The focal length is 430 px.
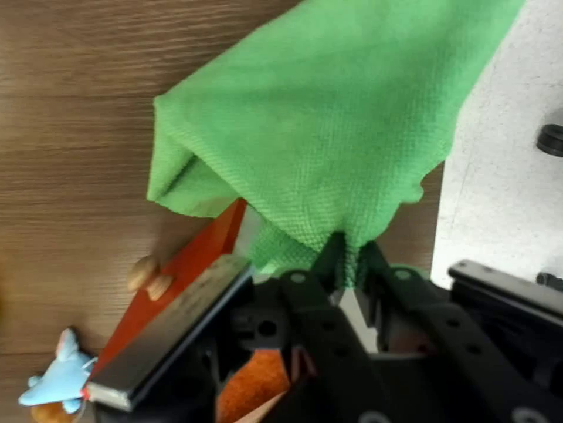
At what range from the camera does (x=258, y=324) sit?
0.11 metres

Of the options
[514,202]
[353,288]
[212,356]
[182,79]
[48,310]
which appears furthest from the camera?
[514,202]

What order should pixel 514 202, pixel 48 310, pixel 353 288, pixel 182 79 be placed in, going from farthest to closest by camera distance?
pixel 514 202 > pixel 48 310 > pixel 182 79 > pixel 353 288

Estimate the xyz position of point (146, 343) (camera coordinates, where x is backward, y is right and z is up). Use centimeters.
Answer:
(-9.5, -3.0, -2.9)

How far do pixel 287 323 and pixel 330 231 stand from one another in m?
0.06

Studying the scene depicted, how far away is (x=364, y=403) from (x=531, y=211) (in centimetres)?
120.6

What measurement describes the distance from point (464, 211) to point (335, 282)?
1085 millimetres

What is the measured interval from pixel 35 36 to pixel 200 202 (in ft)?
0.42

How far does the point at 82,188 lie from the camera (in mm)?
288

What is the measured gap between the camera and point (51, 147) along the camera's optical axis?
0.27m

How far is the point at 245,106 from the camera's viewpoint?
21.3 centimetres

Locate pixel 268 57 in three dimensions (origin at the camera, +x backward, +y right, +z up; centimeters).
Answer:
(-21.5, -0.7, 7.7)

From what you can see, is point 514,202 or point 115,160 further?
point 514,202

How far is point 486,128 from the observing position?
0.99 metres

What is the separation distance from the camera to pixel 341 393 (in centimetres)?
7.5

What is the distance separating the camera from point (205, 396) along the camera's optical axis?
0.09m

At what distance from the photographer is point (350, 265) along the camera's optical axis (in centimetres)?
15.4

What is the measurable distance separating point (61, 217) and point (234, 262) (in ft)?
0.73

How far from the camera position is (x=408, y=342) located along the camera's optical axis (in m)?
0.11

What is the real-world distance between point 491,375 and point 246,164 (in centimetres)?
14.3

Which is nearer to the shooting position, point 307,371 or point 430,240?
point 307,371

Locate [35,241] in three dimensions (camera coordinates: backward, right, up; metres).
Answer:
(-0.314, -0.180, -0.022)
